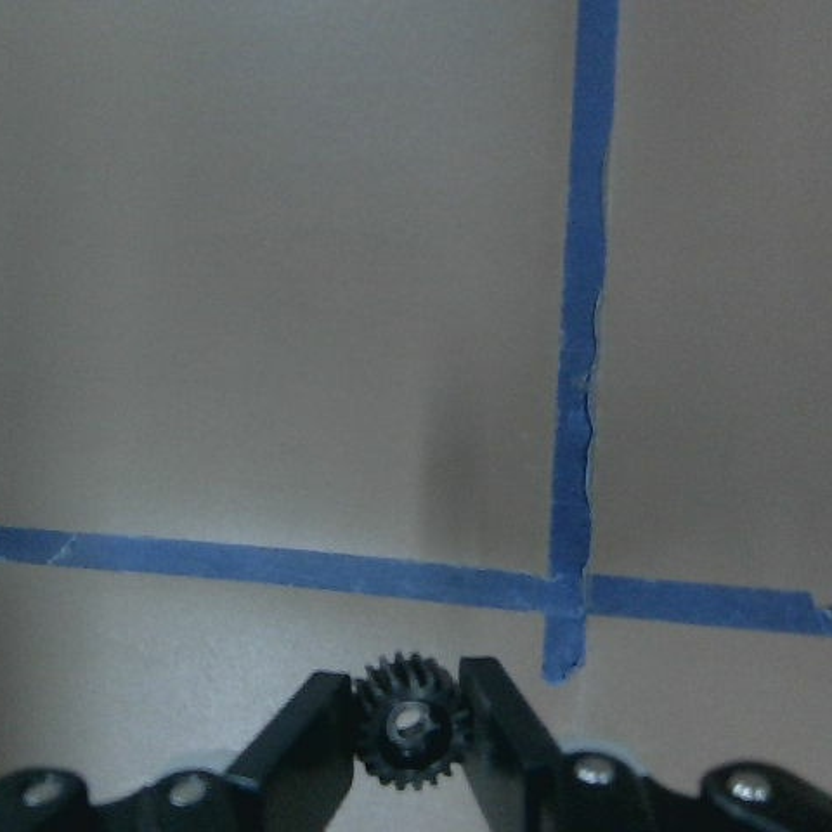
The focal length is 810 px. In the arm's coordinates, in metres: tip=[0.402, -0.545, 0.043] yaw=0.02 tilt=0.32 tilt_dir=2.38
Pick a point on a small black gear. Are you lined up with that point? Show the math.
Small black gear: pixel (415, 727)
Where the gripper would land: (429, 660)
Offset right in the picture: about 0.008 m
Offset up in the picture: about 0.005 m (as if seen from straight overhead; perspective puts the point's pixel below the landing spot)
Picture right, in the arm's axes = (cos(yaw), sin(yaw)) = (cos(0.02), sin(0.02)) = (1.000, 0.020)
Picture up, in the arm's axes = (-sin(yaw), cos(yaw)) = (-0.020, 1.000)
Move = offset right * picture right + offset up * picture up = 0.008 * (1.000, 0.020) + 0.005 * (-0.020, 1.000) = (0.008, 0.005) m
Goal = tip + move = (0.402, -0.545) + (0.008, 0.005) = (0.410, -0.540) m
Length of the move = sqrt(0.008^2 + 0.005^2) = 0.009 m
Lined up (within 0.02 m)? 0.009 < 0.02, so yes
